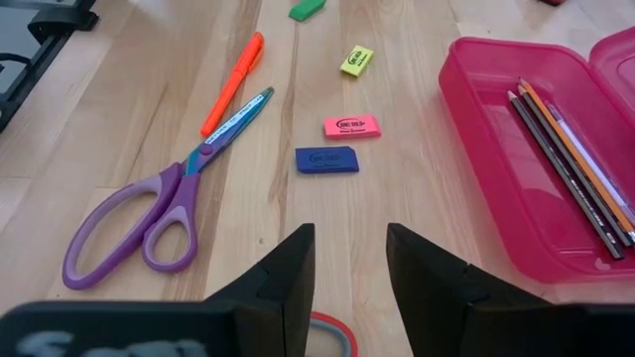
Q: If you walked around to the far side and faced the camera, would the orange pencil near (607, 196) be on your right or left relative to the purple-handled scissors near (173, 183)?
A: Left
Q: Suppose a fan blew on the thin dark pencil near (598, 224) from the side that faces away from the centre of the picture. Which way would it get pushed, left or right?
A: Left
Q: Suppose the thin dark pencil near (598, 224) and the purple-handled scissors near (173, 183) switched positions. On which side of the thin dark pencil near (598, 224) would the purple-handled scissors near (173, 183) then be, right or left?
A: Right
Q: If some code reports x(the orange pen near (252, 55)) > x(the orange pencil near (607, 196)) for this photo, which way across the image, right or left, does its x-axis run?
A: Left
